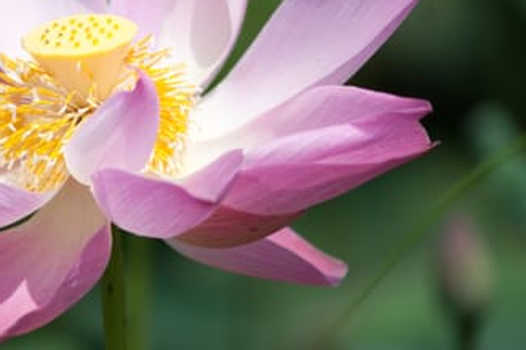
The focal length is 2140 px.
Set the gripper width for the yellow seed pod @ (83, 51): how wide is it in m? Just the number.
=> 0.03
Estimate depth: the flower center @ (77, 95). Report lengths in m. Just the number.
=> 0.62
